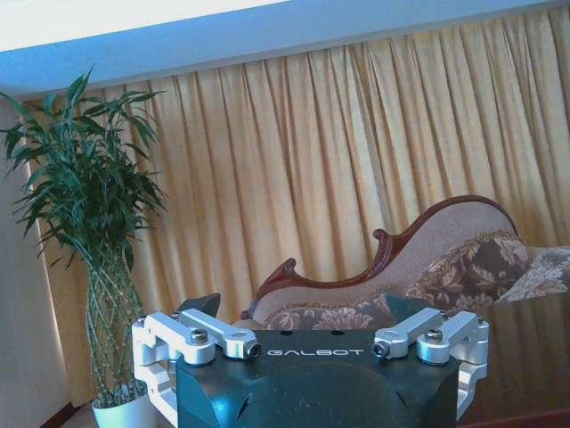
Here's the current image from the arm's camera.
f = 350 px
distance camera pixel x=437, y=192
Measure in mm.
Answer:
Approximately 2683 mm
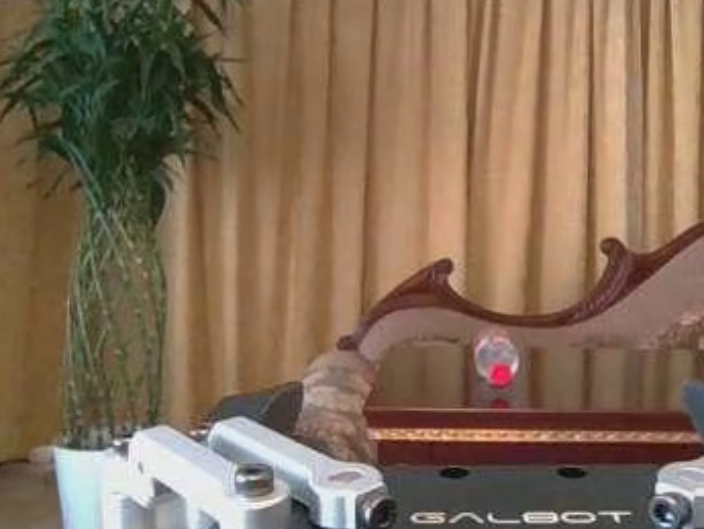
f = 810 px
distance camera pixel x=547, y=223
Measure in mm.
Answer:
Approximately 3151 mm
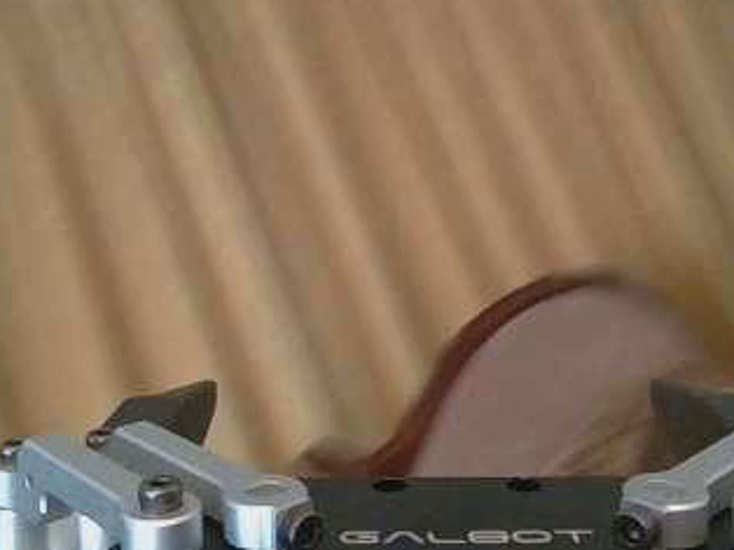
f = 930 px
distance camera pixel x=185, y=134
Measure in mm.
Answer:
Approximately 2147 mm
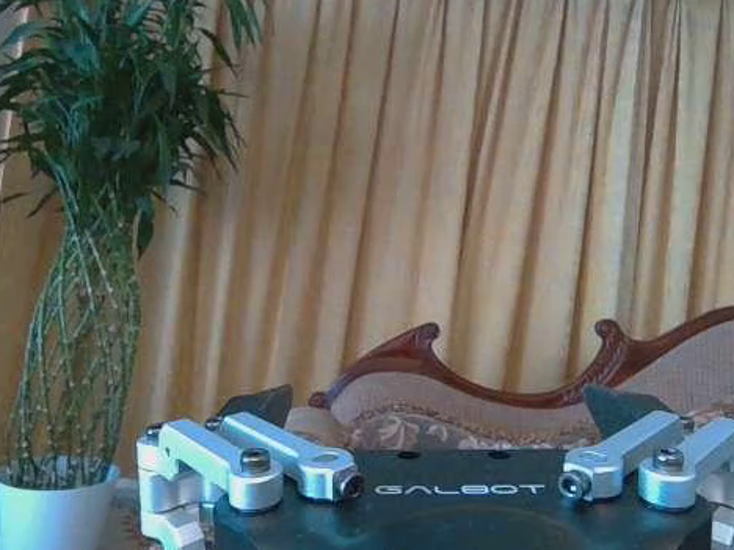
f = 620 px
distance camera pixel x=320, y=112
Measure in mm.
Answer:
Approximately 2521 mm
